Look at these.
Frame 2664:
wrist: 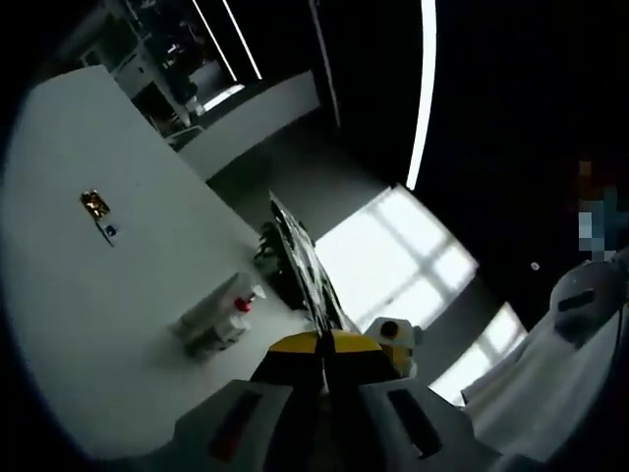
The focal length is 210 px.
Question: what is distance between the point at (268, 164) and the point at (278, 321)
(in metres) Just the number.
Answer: 3.15

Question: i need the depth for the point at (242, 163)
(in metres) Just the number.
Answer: 3.54

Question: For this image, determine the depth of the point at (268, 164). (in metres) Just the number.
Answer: 3.43

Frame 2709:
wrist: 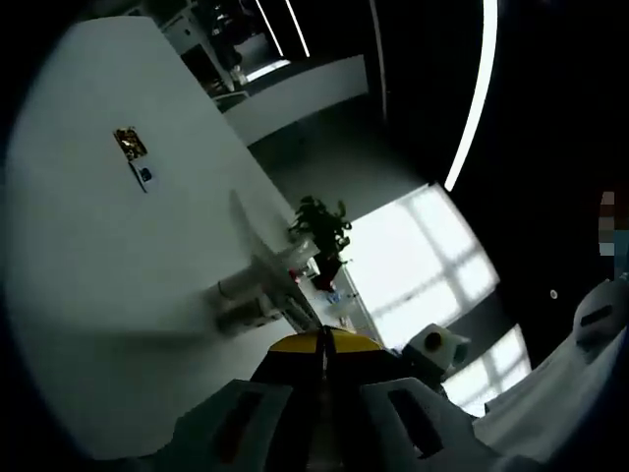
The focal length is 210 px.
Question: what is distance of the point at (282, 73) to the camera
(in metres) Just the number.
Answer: 2.26

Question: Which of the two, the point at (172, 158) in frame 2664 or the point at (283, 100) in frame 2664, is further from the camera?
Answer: point at (283, 100) in frame 2664

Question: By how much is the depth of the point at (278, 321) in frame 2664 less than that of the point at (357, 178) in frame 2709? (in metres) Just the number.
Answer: 2.13

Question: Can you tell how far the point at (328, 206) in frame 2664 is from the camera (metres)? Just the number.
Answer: 2.97

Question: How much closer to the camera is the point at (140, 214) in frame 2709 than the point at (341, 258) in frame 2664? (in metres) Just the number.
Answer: 2.48

